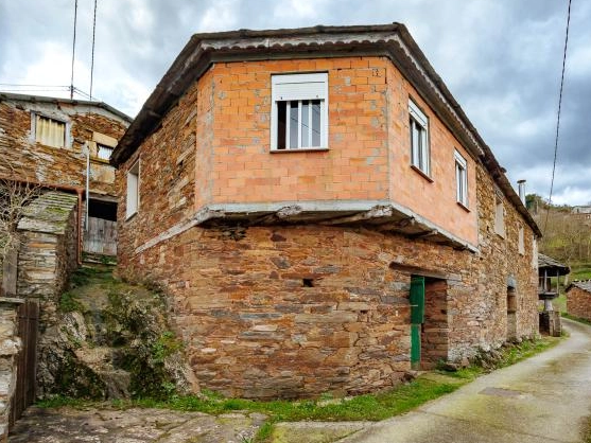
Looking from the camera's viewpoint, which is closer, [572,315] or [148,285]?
[148,285]

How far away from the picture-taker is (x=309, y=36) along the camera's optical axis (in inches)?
268

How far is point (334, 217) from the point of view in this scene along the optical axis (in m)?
6.60

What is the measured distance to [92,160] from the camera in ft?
54.4

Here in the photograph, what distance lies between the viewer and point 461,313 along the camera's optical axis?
993 cm

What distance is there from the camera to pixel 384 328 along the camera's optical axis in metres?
7.09

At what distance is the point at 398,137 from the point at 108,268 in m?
9.25

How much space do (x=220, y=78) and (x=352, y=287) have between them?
13.0 ft

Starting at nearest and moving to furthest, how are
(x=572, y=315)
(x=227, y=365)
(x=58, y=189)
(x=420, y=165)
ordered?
1. (x=227, y=365)
2. (x=420, y=165)
3. (x=58, y=189)
4. (x=572, y=315)

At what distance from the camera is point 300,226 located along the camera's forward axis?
6.77m

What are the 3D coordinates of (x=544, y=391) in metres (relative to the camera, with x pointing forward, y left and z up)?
(7.31, -4.18, -2.85)

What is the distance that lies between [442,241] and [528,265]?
11.6m

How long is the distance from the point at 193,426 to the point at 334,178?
154 inches

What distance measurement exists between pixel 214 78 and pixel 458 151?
238 inches

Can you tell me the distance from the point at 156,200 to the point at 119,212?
3.46 meters

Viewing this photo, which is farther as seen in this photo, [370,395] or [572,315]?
[572,315]

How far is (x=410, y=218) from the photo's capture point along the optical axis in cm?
705

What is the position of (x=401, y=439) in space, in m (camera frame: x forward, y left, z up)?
(4.78, -1.16, -2.39)

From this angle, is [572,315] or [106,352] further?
[572,315]

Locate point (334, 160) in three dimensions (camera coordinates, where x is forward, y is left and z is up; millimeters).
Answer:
(6743, -609, 946)

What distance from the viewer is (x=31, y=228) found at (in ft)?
23.6

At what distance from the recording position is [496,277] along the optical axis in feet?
42.3

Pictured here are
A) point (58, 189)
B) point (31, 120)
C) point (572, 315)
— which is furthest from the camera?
point (572, 315)
